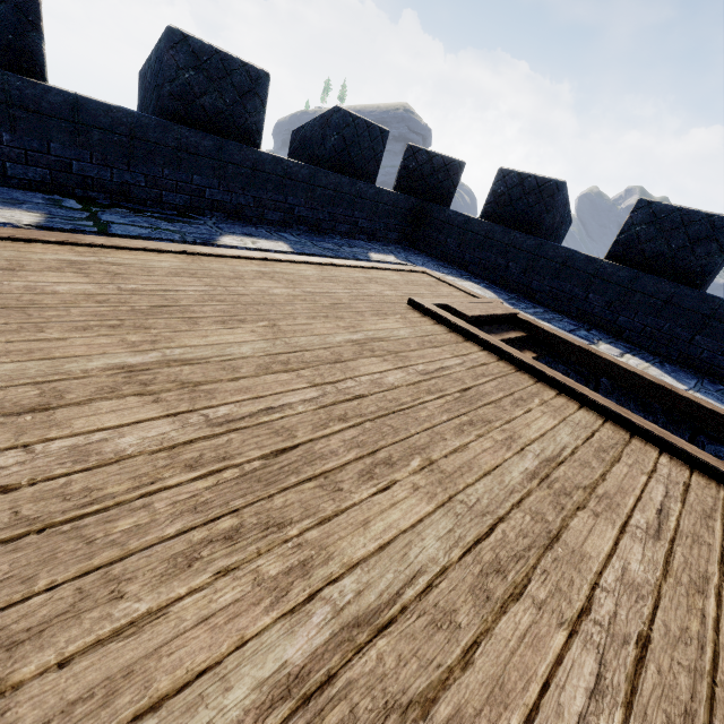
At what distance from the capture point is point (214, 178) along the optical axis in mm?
5070

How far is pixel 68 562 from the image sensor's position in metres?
0.96

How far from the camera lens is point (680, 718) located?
3.45 feet

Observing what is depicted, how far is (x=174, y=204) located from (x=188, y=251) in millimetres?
2040

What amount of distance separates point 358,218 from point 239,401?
242 inches

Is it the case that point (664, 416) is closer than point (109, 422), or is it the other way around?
point (109, 422)

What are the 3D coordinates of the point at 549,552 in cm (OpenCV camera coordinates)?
(76, 77, 147)

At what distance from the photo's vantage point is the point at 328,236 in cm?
655

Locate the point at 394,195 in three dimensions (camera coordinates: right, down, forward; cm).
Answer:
(66, -340, 738)

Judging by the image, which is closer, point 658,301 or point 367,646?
point 367,646

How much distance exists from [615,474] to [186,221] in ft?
16.7

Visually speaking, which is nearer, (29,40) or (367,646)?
(367,646)

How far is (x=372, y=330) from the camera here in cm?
308

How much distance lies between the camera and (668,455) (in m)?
2.57

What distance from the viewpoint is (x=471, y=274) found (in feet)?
24.3

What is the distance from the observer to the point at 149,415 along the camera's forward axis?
1521 mm

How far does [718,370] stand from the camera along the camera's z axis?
4.98 metres

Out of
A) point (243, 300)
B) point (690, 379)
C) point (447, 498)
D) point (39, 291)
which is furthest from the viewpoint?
point (690, 379)

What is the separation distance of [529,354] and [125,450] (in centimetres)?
450

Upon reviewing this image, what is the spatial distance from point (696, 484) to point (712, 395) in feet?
9.63

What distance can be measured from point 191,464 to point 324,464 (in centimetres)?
52

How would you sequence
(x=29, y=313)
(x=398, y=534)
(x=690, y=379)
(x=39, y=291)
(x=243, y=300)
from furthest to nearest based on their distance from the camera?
(x=690, y=379)
(x=243, y=300)
(x=39, y=291)
(x=29, y=313)
(x=398, y=534)

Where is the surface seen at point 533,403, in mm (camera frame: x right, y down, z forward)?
(1279, 308, 2701)
